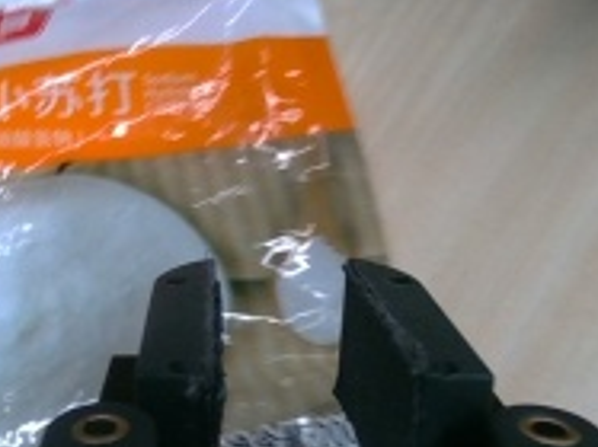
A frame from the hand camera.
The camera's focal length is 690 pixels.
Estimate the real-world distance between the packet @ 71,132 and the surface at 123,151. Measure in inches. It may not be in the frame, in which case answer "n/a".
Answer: 0.6 inches
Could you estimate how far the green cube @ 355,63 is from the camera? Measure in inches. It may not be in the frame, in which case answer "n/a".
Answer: n/a
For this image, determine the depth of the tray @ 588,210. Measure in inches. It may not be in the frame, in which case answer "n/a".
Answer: n/a
